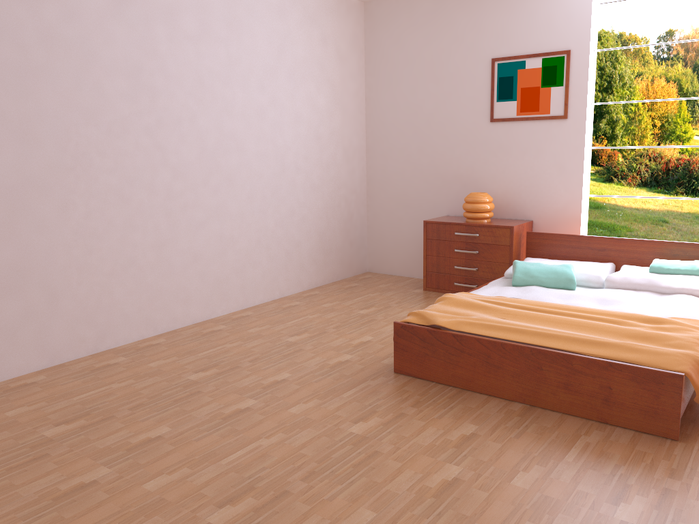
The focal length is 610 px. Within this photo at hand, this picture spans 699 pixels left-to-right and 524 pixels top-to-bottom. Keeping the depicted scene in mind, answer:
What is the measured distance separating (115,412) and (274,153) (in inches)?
103

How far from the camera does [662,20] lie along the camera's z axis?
6048 millimetres

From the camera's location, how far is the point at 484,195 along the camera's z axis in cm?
500

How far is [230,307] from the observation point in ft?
15.5

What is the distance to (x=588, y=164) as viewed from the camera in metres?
4.83

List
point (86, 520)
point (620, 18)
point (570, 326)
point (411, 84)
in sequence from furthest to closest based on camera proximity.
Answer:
point (620, 18), point (411, 84), point (570, 326), point (86, 520)

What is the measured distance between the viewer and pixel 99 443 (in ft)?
8.66

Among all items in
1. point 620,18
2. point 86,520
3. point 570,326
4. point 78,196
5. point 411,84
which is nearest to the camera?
point 86,520

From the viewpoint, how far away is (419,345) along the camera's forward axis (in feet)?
10.7

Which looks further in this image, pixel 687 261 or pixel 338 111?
pixel 338 111

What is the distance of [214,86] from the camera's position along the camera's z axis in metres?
4.38

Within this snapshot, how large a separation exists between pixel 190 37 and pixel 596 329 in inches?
127

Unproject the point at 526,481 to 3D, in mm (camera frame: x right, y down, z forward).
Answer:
(667, 827, 2281)

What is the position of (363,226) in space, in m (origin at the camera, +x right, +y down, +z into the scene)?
(0.14, -0.36, 6.04)

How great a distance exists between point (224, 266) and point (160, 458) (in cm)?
227

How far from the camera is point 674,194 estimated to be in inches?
246

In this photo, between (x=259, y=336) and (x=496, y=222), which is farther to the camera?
(x=496, y=222)

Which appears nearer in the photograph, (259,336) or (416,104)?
(259,336)

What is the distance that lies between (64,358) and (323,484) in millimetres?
2153

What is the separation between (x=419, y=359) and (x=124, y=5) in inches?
111

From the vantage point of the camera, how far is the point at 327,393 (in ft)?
10.3

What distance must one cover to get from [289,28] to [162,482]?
3804mm

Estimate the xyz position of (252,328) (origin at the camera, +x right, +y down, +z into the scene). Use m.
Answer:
(-0.69, 0.47, 4.30)
